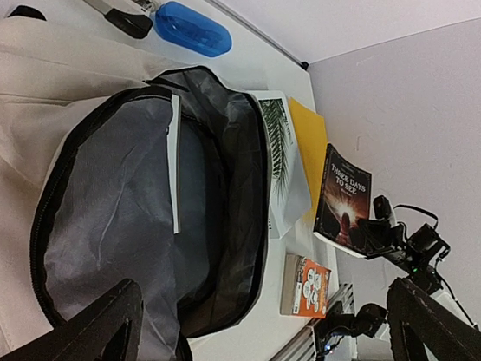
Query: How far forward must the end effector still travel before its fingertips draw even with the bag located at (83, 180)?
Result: 3.1 inches
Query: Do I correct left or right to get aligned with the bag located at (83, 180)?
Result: left
